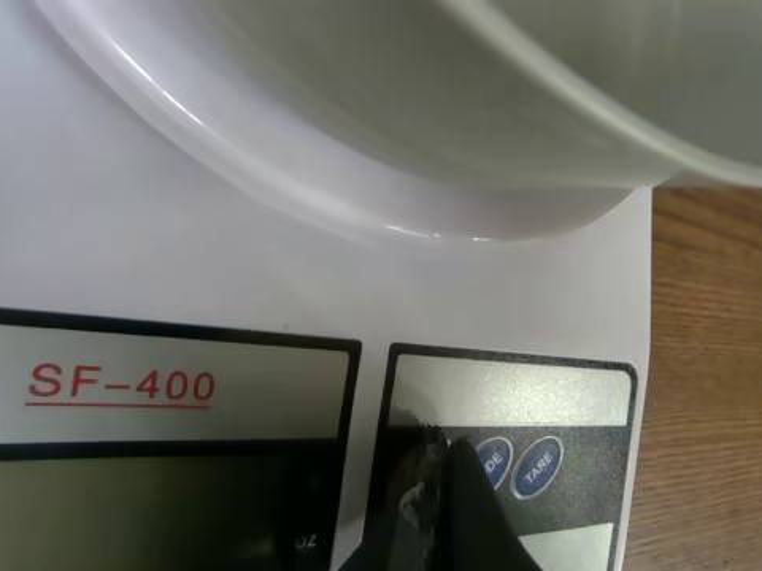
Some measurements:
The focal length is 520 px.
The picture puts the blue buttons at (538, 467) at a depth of 5 inches.
